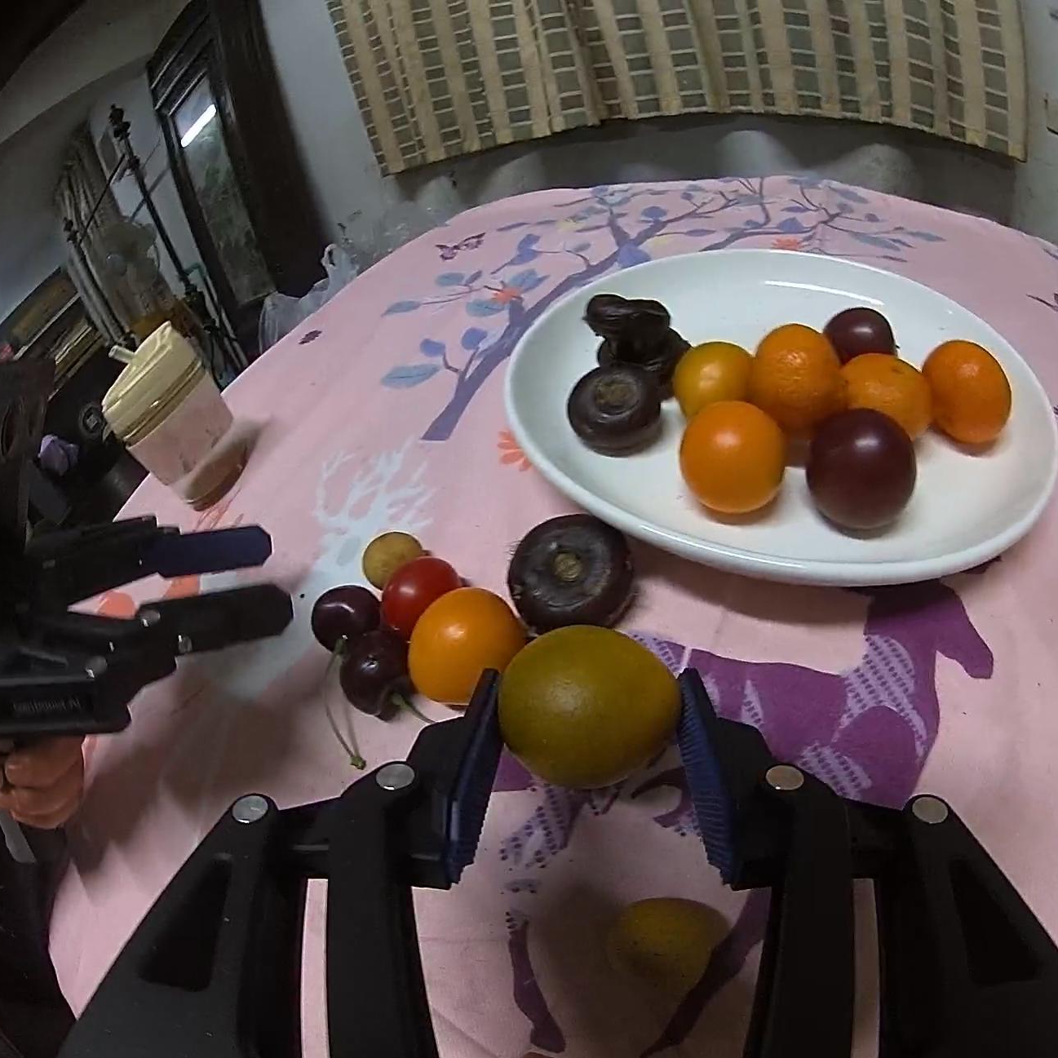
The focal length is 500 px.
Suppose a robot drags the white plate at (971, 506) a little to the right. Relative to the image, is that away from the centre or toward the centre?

Away from the centre

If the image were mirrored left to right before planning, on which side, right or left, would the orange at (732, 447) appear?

Left

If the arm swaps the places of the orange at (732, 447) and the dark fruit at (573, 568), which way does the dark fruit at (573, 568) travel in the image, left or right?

Right

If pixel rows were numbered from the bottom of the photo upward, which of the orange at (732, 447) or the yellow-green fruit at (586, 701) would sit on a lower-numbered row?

The yellow-green fruit

